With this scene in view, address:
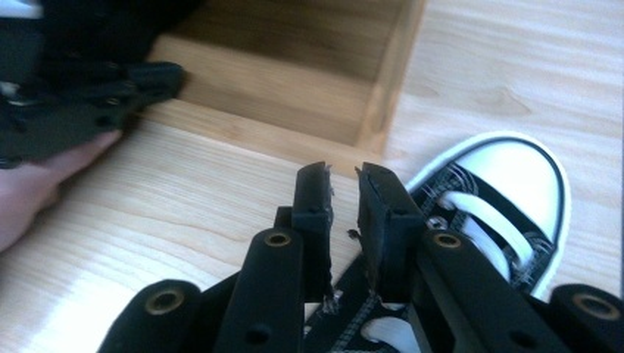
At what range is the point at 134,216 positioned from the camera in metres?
0.228

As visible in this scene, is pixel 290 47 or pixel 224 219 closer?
pixel 224 219

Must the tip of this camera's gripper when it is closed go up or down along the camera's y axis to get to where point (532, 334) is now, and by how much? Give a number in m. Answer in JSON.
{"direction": "down", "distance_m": 0.017}

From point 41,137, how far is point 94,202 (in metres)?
0.078

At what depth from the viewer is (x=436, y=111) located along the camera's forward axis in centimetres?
24.2

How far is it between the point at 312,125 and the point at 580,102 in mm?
201

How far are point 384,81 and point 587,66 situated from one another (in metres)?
0.160

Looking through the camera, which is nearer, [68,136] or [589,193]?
[68,136]

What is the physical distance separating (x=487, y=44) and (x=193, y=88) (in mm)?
245

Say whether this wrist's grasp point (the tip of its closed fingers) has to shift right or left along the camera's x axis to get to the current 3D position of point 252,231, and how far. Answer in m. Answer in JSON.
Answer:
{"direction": "left", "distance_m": 0.049}

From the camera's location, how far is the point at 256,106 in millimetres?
251

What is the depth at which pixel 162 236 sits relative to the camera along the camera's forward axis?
221 mm

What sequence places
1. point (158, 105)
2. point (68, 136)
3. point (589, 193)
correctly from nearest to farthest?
point (68, 136)
point (589, 193)
point (158, 105)

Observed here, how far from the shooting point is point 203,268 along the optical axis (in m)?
0.212

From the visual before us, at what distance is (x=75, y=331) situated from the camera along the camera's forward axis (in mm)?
202

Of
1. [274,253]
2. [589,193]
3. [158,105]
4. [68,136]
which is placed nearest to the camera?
[274,253]

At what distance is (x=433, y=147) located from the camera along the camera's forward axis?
0.232 metres

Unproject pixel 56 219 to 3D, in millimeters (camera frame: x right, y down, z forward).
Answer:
(-186, 32, 231)

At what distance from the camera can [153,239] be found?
22.1 centimetres

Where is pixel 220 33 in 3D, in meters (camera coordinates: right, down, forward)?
(-0.081, -0.126, 0.281)

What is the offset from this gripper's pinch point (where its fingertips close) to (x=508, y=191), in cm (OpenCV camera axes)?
(9.4, 0.2, 5.4)

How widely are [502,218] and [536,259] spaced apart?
0.107 feet

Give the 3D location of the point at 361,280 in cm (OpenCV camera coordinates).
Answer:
(2.4, 5.1, 15.7)

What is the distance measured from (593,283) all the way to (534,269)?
6.8 cm

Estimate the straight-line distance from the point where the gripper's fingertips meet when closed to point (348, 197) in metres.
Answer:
0.111

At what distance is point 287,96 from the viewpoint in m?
0.252
